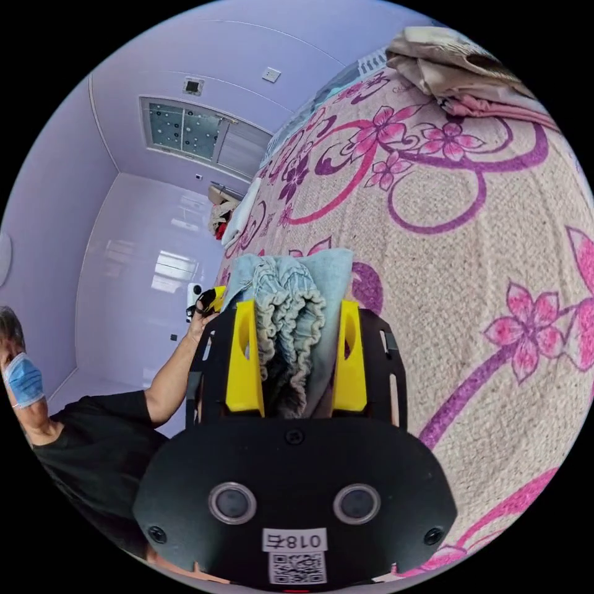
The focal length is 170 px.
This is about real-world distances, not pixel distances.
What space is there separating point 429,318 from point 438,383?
4.2 centimetres

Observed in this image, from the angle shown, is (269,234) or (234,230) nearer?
(269,234)

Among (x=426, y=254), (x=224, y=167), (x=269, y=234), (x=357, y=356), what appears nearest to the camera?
(x=357, y=356)

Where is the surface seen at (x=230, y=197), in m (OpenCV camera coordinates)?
(-0.828, -1.331, 1.892)

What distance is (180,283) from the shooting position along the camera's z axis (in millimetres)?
2130

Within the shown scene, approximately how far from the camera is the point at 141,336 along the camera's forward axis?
6.107 feet

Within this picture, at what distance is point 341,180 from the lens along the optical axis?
0.212 meters

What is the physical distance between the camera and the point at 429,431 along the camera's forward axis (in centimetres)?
7.3

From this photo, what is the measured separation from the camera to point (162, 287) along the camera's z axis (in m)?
2.003

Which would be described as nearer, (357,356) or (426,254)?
(357,356)

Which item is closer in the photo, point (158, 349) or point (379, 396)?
point (379, 396)

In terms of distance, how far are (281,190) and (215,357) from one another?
1.547 feet

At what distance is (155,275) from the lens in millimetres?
1936

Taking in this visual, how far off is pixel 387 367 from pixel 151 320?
277.2 centimetres

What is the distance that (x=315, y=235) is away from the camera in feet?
0.772

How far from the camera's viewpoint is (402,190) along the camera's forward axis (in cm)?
12.9

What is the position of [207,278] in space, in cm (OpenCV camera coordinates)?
(-125.6, -35.3, 229.7)

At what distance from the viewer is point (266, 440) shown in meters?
0.044

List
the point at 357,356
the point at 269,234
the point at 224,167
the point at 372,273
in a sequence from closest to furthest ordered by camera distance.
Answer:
the point at 357,356 < the point at 372,273 < the point at 269,234 < the point at 224,167

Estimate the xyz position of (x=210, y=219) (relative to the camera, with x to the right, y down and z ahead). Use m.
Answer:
(-1.169, -1.132, 2.083)

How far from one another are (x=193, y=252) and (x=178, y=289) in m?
0.558

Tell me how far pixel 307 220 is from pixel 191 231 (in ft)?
8.277

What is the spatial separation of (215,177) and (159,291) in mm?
1641
